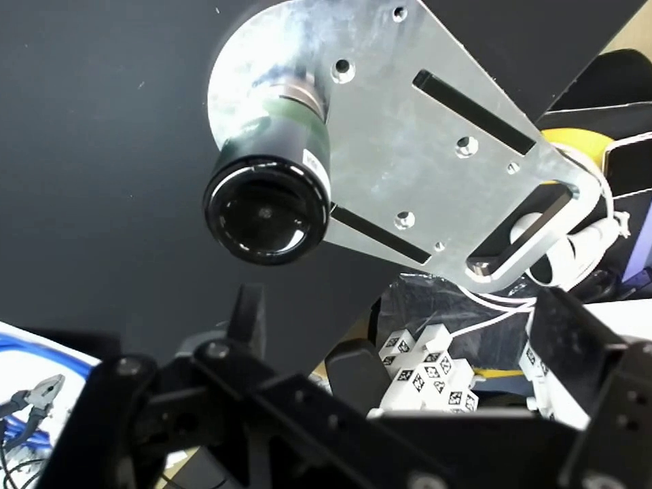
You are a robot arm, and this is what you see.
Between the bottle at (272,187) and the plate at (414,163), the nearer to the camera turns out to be the bottle.
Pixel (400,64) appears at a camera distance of 31.5 cm.
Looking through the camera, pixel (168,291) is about 46.0 cm away.
